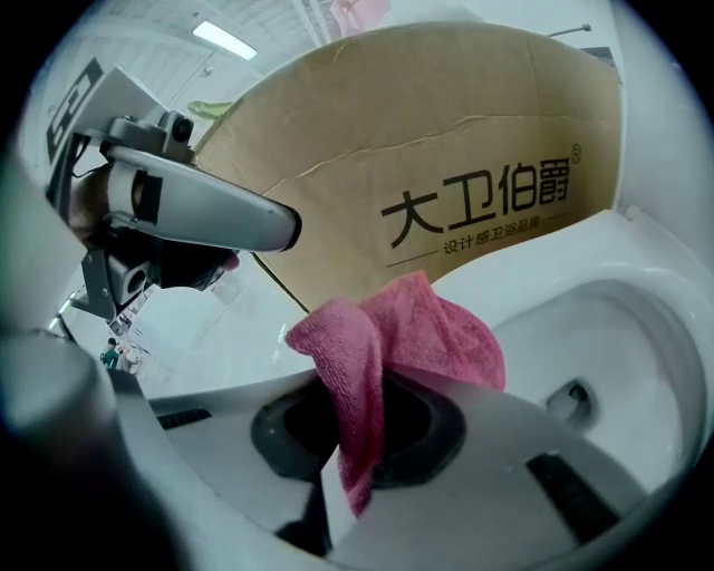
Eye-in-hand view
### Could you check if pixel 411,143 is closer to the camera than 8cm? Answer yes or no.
no

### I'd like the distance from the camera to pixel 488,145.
0.149m

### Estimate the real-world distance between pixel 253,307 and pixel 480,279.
1.551m

